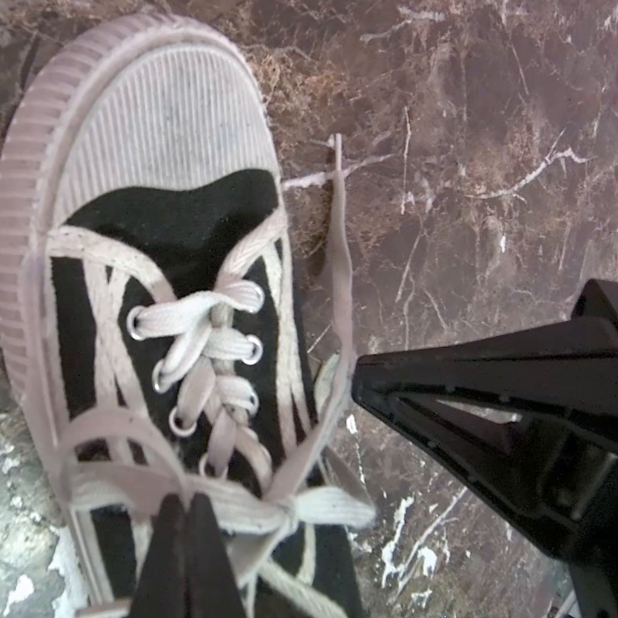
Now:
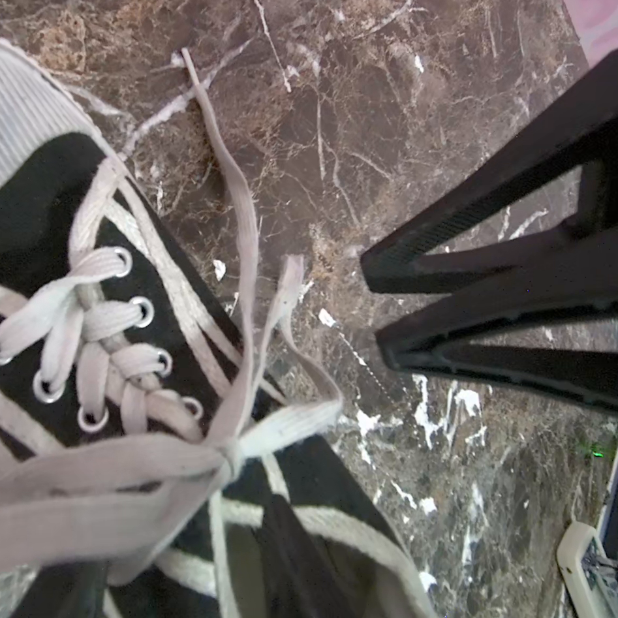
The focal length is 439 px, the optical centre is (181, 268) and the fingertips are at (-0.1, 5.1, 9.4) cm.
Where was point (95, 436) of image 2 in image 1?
[181, 441]
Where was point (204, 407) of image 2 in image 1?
[272, 459]
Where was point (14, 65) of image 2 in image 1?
[250, 93]
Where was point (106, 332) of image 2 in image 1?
[220, 354]
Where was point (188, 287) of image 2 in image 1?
[295, 349]
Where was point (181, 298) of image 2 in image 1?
[287, 356]
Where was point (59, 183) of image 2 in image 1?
[236, 206]
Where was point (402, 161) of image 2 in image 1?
[459, 319]
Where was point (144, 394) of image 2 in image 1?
[235, 425]
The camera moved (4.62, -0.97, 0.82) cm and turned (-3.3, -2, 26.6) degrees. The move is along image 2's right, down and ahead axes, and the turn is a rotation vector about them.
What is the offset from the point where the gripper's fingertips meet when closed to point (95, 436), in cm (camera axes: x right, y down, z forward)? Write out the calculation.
Match in image 1: (181, 441)
Lens distortion: small
Without the rotation = (181, 441) rotated by (3.3, 2, -26.6) degrees = (266, 392)
Disparity in x = 266 - 95 = 171 px
Pixels from centre = 266 - 181 = 85 px
Depth = (focal length * move right - pixels from centre * move ahead) / disparity = (439 * 4.62 - 85 * 0.82) / 171 = (2028.18 - 69.7) / 171 = 1958.48 / 171 = 11.5 cm
Right of the camera: about -2.2 cm
Down from the camera: about 4.1 cm
From the fingertips = (right, down, depth) - fingertips = (-2.2, 4.1, 11.5) - (-0.1, 5.1, 9.4) = (-2.1, -1.0, 2.1) cm
If I closed now, would that point be between the fingertips? no
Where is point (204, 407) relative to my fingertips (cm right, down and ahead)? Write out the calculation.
Match in image 1: (272, 459)
Lens distortion: small
Without the rotation = (272, 459) rotated by (3.3, 2, -26.6) degrees = (355, 369)
Disparity in x = 355 - 204 = 151 px
Pixels from centre = 355 - 181 = 174 px
Depth = (focal length * move right - pixels from centre * move ahead) / disparity = (439 * 4.62 - 174 * 0.82) / 151 = (2028.18 - 142.68) / 151 = 1885.5 / 151 = 12.5 cm
Right of the camera: about 0.7 cm
Down from the camera: about 3.7 cm
From the fingertips = (right, down, depth) - fingertips = (0.7, 3.7, 12.5) - (-0.1, 5.1, 9.4) = (0.8, -1.4, 3.1) cm
If I closed now, would that point be between the fingertips? no
